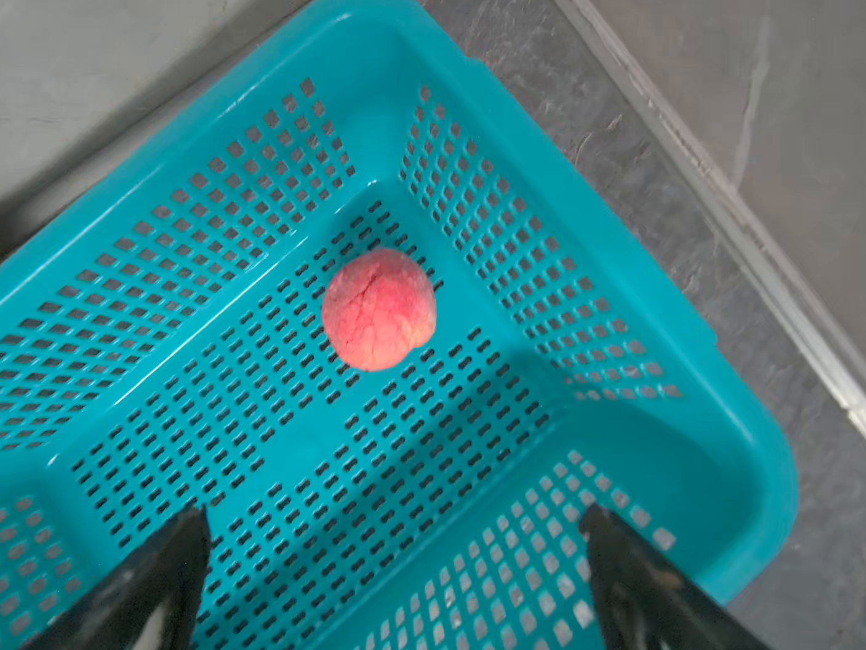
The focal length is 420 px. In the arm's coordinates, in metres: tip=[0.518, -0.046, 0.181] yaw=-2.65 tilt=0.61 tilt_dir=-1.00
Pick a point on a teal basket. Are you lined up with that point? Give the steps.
Teal basket: at (133, 380)
Where the gripper would land, going straight down: (419, 418)
Error right in the picture ≈ -0.175 m
Error up in the picture ≈ 0.020 m
Picture right, in the arm's axes = (cos(yaw), sin(yaw)) = (cos(-2.65), sin(-2.65)) = (-0.882, -0.472)
Picture up, in the arm's axes = (-sin(yaw), cos(yaw)) = (0.472, -0.882)
Move = error right × picture right + error up × picture up = -0.175 × (-0.882, -0.472) + 0.020 × (0.472, -0.882) = (0.164, 0.065) m
Goal = tip + move = (0.518, -0.046) + (0.164, 0.065) = (0.682, 0.019) m
Distance to move = √(0.164² + 0.065²) = 0.176 m
Lined up (within 0.02 m)? 0.176 ≥ 0.02, so no
